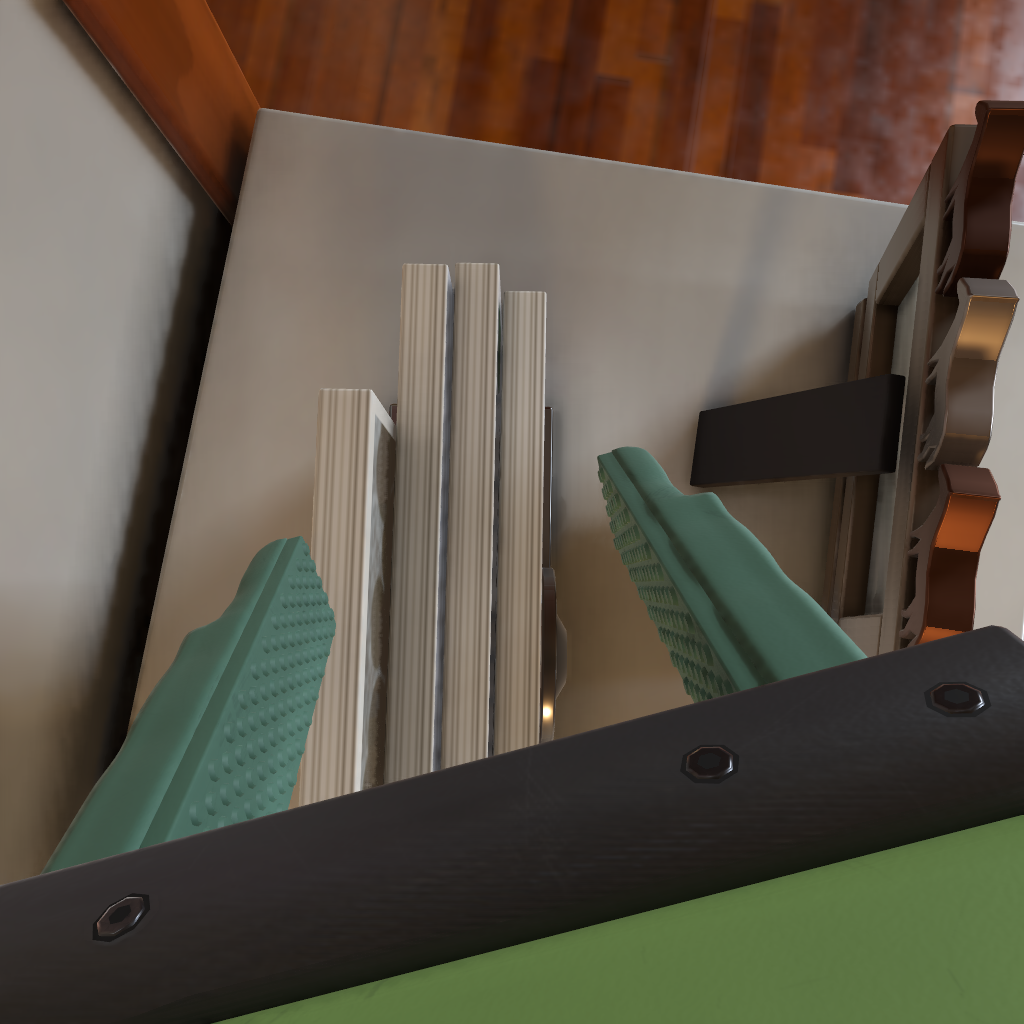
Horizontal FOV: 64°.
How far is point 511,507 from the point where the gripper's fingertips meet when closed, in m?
0.111

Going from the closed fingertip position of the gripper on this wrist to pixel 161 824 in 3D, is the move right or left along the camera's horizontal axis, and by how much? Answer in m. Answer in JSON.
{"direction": "left", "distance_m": 0.031}

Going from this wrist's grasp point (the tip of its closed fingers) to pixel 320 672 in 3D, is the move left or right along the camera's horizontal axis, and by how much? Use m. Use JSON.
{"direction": "left", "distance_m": 0.028}

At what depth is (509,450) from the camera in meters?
0.297

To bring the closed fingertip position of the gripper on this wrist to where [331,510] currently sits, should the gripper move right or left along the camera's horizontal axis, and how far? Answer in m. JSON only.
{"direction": "left", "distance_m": 0.041}

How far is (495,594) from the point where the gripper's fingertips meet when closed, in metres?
0.150

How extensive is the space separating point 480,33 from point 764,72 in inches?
16.83

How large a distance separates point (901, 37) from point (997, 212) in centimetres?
121.6

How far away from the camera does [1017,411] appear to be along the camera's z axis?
425 millimetres

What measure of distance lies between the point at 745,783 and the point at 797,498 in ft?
1.246

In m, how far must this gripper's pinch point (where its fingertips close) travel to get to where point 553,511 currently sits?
0.237

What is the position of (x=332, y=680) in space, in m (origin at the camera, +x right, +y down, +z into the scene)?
(-0.051, 0.047, 0.229)

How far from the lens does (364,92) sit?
3.971 ft

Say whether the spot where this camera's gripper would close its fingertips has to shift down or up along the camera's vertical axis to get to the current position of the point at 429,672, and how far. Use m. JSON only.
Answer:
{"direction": "down", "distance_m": 0.046}

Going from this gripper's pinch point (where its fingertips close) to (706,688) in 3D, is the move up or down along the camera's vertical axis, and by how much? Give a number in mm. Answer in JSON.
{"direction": "down", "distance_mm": 18}

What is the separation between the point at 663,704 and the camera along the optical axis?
0.409 m

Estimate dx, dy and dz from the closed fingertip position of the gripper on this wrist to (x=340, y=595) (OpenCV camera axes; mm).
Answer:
(-38, 17, 47)

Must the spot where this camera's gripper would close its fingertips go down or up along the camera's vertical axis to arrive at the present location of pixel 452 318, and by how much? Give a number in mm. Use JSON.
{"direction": "up", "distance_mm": 79}

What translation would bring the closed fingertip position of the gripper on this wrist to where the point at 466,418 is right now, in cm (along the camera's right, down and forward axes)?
(-0.5, -4.0, 10.1)

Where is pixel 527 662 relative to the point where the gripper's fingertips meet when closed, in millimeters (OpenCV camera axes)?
(17, 47, 104)
